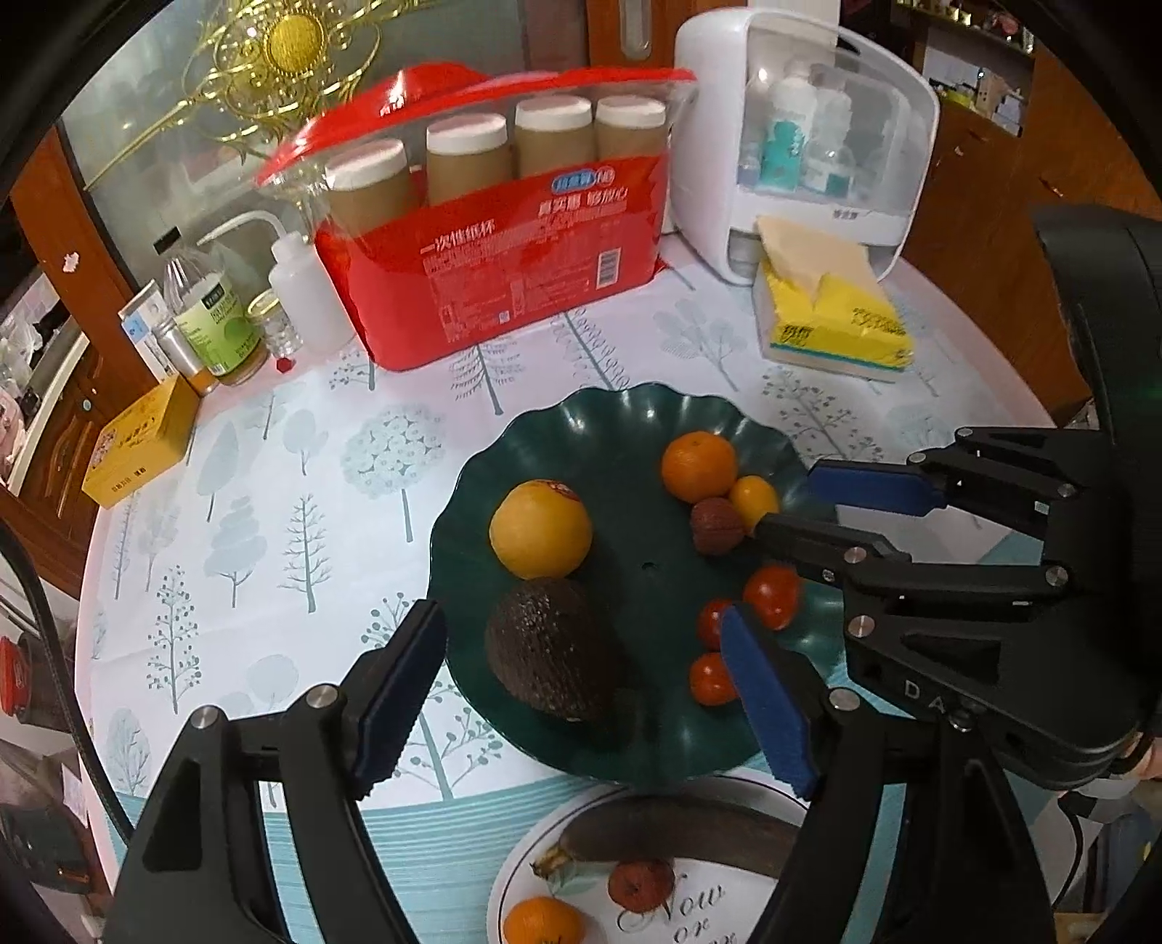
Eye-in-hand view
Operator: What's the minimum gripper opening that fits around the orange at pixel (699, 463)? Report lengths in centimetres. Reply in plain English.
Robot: 4.5 centimetres, roughly.
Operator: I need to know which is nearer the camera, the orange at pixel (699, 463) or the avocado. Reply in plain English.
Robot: That's the avocado.
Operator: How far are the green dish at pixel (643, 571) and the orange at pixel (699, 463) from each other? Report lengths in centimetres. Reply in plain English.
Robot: Around 6.9 centimetres.
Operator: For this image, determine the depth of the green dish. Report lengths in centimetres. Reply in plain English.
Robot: 25.1 centimetres or so.
